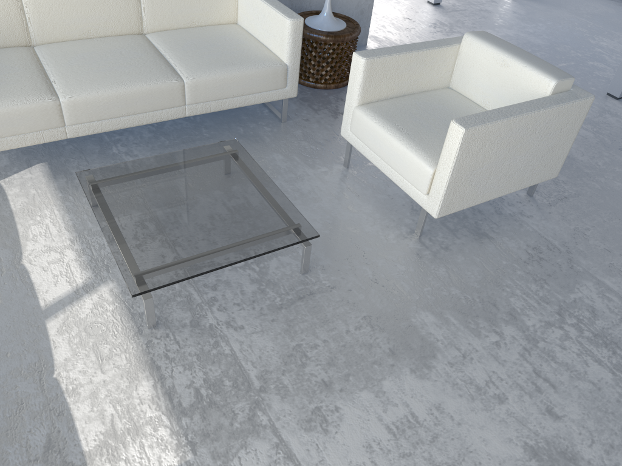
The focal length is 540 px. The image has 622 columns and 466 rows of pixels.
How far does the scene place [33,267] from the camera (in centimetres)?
207

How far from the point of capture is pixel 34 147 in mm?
2678

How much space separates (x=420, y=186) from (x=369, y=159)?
14.7 inches

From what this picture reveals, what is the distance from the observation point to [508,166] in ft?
7.66

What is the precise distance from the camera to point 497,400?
5.98ft

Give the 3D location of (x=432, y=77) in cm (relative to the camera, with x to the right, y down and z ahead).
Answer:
(61, -78, 272)

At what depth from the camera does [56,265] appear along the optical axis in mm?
2091

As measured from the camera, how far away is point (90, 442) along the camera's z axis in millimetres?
1576

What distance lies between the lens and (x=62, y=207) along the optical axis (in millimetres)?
2353

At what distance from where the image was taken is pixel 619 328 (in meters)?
2.13

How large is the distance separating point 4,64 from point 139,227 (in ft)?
3.90

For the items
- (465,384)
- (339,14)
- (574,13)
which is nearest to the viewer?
(465,384)

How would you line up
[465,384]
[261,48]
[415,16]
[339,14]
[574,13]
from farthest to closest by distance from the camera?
[574,13] → [415,16] → [339,14] → [261,48] → [465,384]

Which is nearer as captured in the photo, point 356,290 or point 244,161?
point 356,290

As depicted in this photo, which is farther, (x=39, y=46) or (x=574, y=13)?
(x=574, y=13)

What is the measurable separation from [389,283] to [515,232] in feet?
2.47

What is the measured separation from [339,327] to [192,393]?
0.58 m

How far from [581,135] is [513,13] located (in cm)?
230

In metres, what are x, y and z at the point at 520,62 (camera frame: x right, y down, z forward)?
(0.94, -0.76, 2.41)

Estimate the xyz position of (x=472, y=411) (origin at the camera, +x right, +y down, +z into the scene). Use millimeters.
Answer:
(535, 589, 1781)

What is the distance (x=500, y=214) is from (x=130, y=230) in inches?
67.5

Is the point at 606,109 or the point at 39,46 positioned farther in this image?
the point at 606,109

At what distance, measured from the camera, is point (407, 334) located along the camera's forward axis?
2003 millimetres
